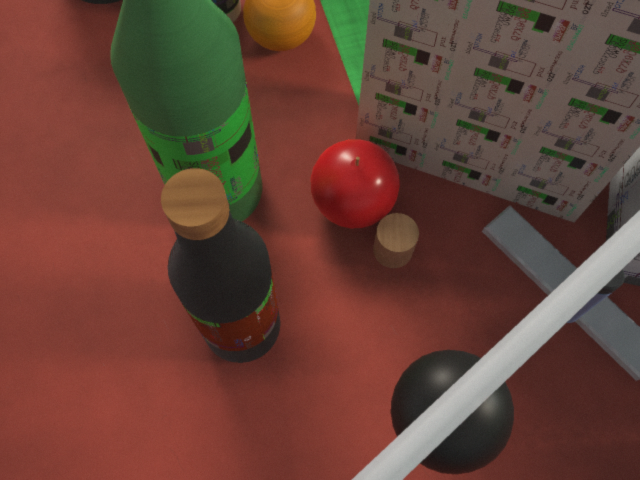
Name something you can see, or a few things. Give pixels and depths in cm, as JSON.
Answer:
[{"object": "bottle", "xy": [220, 269], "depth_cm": 37.9}]

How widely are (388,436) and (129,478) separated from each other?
0.188 metres

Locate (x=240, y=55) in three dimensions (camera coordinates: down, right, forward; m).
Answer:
(-0.109, -0.047, 0.420)

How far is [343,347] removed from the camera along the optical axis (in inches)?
21.25

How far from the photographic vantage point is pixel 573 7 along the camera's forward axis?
37.7 cm

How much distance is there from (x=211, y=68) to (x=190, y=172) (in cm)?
8.8

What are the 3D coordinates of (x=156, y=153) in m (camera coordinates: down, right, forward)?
(-0.058, -0.109, 0.473)

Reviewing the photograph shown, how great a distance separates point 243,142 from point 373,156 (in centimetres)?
10.4

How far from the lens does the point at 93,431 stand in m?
0.516

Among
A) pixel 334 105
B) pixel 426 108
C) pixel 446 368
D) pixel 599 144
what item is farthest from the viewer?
pixel 334 105

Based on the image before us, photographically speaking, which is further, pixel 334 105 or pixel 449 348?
pixel 334 105

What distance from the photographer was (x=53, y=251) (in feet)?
1.862

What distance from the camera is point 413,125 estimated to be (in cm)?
53.6

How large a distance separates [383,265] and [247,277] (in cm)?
19.1

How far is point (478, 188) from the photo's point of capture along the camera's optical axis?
585 mm

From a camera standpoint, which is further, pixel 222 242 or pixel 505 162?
pixel 505 162

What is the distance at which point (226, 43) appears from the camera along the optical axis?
0.402 metres

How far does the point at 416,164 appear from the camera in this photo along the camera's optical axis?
1.927 ft
